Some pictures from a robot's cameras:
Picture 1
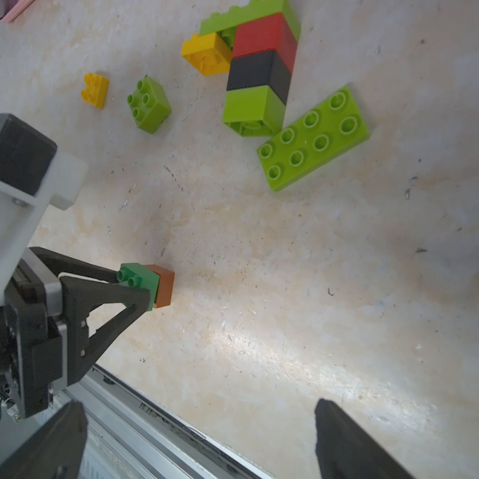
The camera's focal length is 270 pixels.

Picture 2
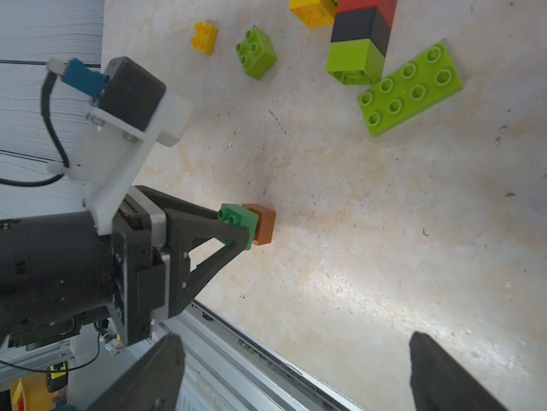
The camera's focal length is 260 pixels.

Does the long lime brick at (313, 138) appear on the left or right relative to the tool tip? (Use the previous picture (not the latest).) Right
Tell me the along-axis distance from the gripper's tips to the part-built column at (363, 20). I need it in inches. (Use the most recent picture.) 5.7 in
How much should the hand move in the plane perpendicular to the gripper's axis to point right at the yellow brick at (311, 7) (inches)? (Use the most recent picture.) 0.4 in to the right, 4.5 in up
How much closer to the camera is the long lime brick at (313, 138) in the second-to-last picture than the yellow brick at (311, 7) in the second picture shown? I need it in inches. 1.8 in
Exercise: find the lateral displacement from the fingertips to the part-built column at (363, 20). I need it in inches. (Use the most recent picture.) 1.7 in to the right
